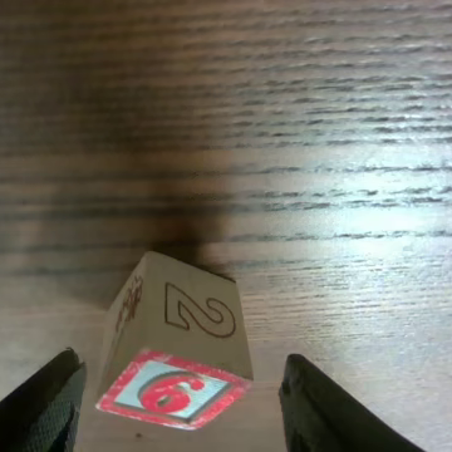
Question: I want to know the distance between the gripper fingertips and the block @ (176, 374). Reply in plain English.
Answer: 0.5 centimetres in a straight line.

